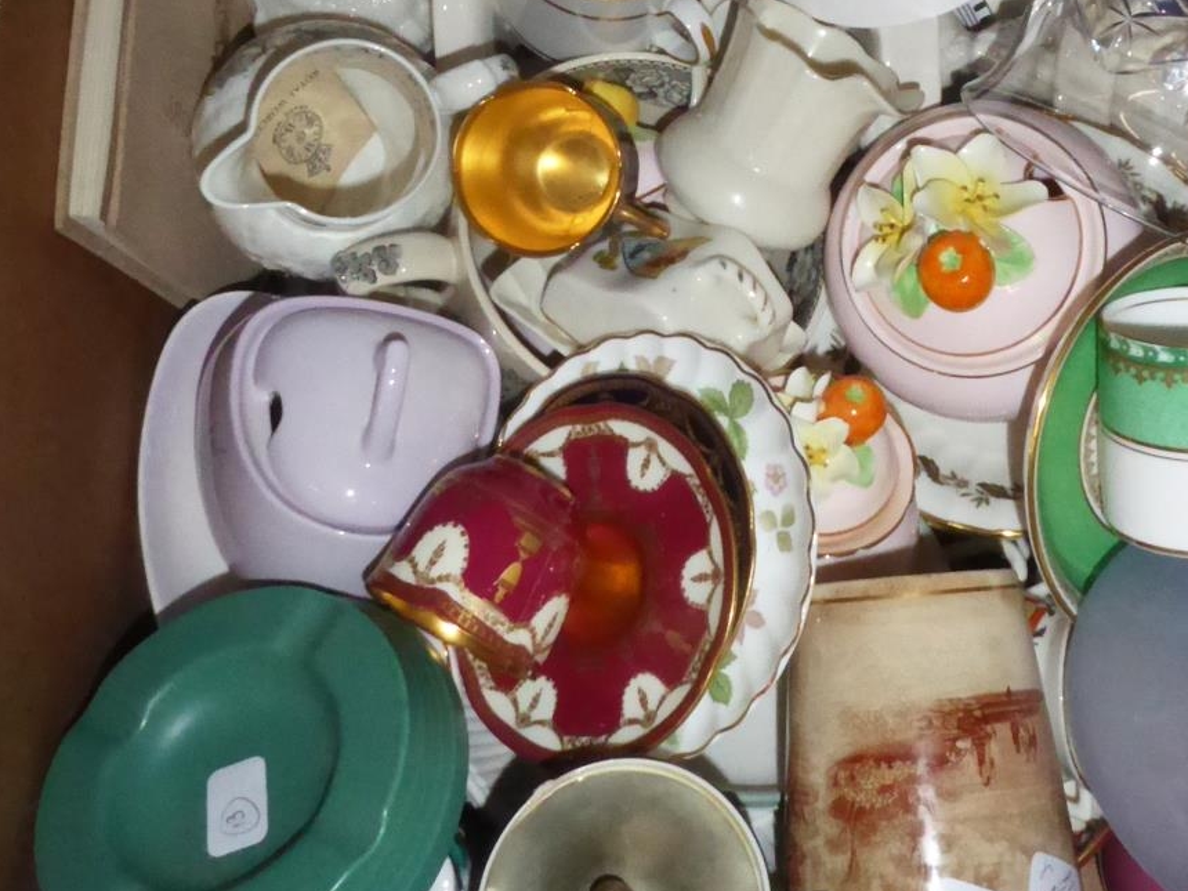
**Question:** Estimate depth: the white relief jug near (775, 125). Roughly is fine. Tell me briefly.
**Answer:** I'd say 67 cm.

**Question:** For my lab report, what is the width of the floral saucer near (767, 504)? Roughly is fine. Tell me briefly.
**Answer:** Probably around 12 cm.

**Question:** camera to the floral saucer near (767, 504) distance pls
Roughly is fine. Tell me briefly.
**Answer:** I'd estimate 65 cm.

